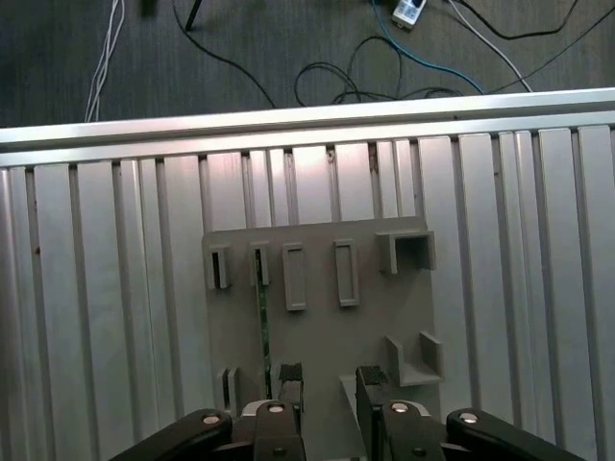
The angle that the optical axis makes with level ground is 87°.
